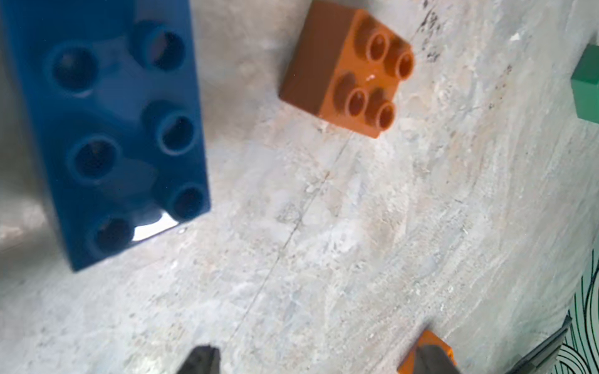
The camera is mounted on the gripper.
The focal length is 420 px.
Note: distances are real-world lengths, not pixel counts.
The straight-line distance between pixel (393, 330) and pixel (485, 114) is 5.1 in.
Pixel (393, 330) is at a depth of 10.2 in.
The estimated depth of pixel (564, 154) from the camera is 14.7 in.
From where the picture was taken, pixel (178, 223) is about 4.0 in away.
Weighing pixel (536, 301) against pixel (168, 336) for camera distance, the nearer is pixel (168, 336).
